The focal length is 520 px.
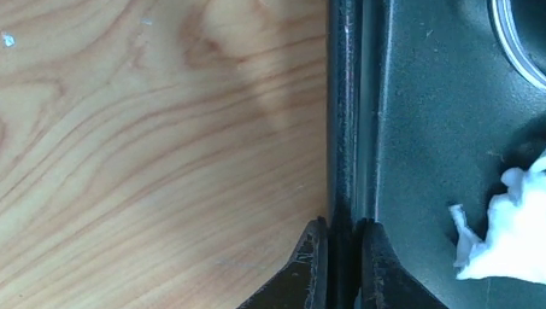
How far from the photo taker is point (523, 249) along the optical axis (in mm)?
141

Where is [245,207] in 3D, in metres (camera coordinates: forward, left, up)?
(0.149, 0.007, -0.015)

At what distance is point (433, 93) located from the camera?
132 millimetres

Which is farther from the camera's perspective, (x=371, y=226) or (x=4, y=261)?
(x=4, y=261)

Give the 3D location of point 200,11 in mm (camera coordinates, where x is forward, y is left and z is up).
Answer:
(127, 16, 33)

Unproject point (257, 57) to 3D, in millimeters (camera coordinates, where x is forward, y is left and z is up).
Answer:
(131, 3, 24)

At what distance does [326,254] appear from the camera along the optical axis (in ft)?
0.375

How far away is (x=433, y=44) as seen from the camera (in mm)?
127

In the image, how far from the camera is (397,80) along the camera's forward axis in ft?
0.430

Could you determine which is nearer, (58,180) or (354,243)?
(354,243)

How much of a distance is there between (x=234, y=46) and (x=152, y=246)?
6.3 centimetres

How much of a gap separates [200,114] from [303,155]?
0.029 metres

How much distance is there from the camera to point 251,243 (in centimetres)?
15.4

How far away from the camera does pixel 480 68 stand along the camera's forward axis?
0.129m

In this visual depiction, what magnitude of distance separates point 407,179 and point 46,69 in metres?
0.095

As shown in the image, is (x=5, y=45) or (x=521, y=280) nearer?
(x=5, y=45)

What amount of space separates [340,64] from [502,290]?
0.092m

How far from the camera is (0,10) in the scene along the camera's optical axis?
127mm

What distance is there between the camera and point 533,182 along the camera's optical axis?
13.4 centimetres

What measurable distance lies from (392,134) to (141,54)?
66 mm

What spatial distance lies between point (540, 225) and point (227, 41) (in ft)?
0.323
